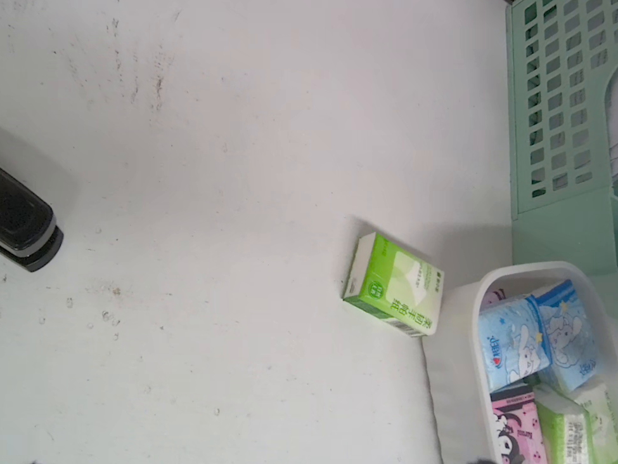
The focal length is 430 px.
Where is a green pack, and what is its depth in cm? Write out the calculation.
Pixel: (395, 285)
Edge pixels: (352, 262), (439, 308)
Span in pixels = sqrt((439 - 352)^2 + (308 - 262)^2) = 98 px
Actual span: about 7.8 cm
Distance from the camera = focal length * actual span / span in pixels = 430 * 7.8 / 98 = 34.2 cm
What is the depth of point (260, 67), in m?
0.350
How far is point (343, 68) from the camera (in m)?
0.388
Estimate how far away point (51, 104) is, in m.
0.278
